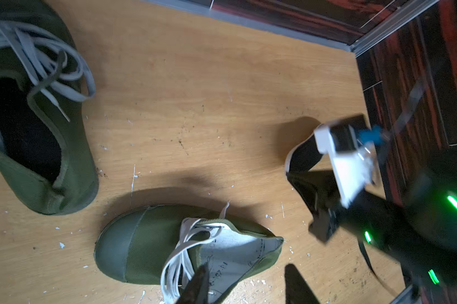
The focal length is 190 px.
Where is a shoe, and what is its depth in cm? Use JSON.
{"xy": [140, 256], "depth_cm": 23.4}
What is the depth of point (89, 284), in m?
0.24
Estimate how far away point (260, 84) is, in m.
0.42
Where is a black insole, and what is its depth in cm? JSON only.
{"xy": [31, 144], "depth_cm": 20.6}
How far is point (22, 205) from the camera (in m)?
0.22
